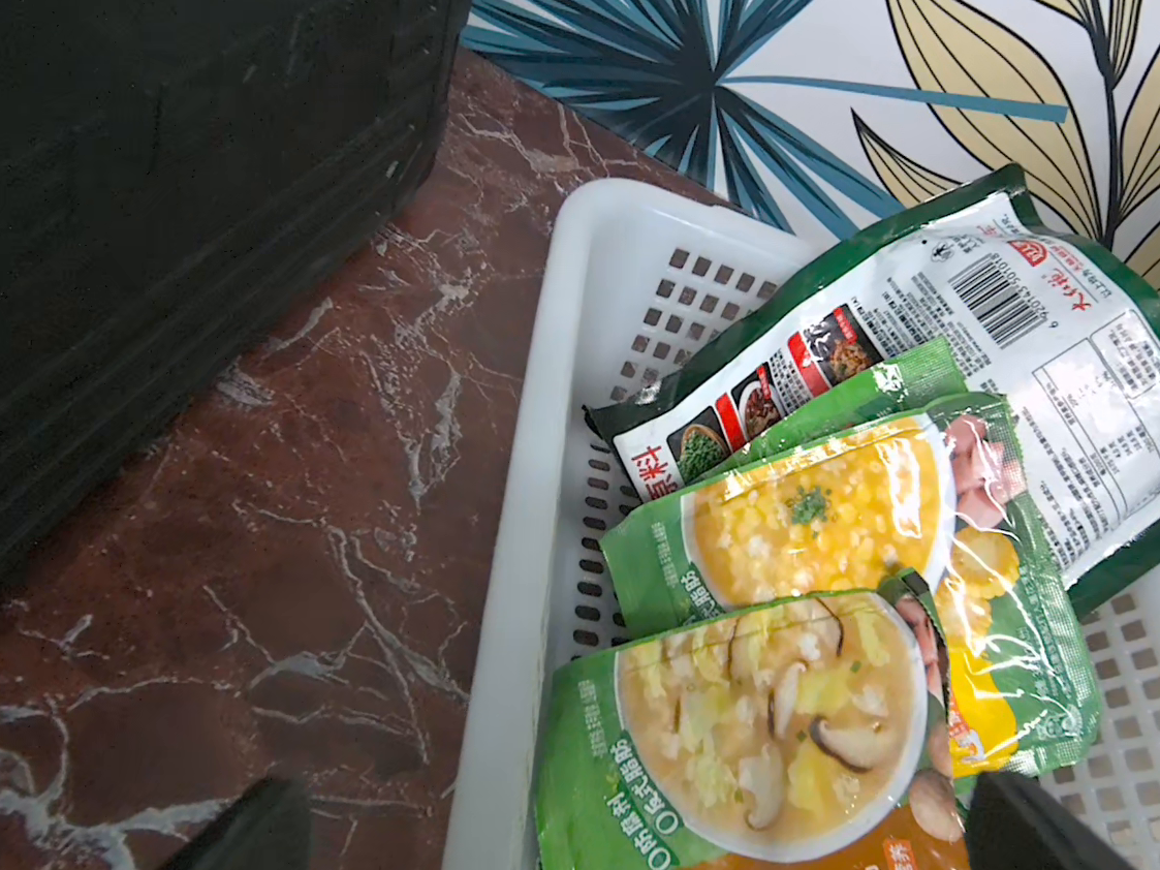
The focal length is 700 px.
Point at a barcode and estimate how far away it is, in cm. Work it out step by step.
Location: (986, 284)
Endpoints: (973, 265), (1025, 333)
Size in the image = √((1025 - 973)² + (333 - 265)²) = 86 px
Actual size ≈ 3.2 cm
Distance = focal length × actual size / size in the image = 700 × 3.2 / 86 = 26.0 cm
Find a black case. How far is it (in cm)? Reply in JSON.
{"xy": [51, 47], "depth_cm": 13.5}
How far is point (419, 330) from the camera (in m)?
0.326
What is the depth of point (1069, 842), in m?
0.077
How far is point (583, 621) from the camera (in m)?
0.274
